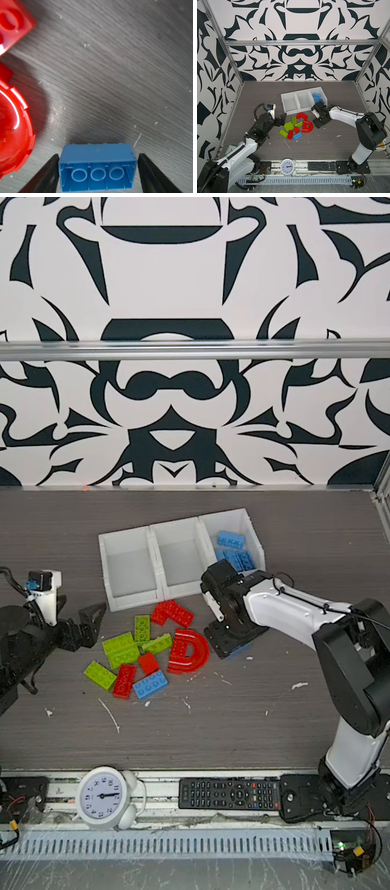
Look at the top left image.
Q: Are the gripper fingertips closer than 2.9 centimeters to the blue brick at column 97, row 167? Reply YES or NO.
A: YES.
